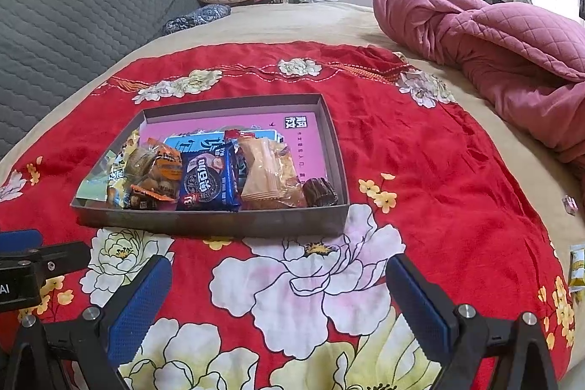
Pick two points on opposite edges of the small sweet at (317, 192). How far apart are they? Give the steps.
Physical span ≈ 2.8 cm
Endpoints: (303, 193), (334, 191)
Span in pixels = √((334 − 303)² + (193 − 191)²) = 31 px
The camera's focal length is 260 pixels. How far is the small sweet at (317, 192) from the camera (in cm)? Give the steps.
Distance = focal length × physical span / span in pixels = 260 × 2.8 / 31 = 23.5 cm
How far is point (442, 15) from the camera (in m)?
0.518
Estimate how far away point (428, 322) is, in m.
0.068
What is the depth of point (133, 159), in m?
0.236
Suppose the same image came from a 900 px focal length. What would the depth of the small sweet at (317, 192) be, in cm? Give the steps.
Distance = focal length × physical span / span in pixels = 900 × 2.8 / 31 = 81.3 cm
